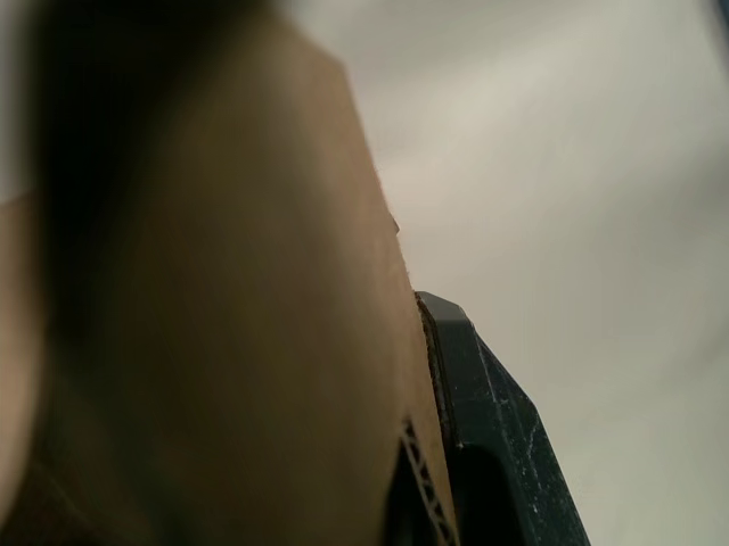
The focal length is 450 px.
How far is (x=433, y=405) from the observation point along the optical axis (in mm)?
68

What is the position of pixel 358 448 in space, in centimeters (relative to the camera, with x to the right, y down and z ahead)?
(-0.1, 3.0, 7.5)

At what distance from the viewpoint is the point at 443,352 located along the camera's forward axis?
0.072 metres

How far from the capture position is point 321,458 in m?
0.088

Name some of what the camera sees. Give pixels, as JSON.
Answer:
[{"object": "cardboard", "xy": [261, 341]}]

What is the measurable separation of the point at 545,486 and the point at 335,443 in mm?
41

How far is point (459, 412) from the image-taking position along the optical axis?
0.208 ft

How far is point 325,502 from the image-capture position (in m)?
0.079

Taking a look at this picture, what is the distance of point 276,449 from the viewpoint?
0.097m

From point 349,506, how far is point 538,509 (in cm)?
3.0

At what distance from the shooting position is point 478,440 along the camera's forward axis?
0.060m

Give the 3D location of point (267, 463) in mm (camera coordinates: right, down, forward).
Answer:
(-21, 41, 97)

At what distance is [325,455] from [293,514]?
0.040 feet

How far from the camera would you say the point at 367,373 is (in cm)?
9.1
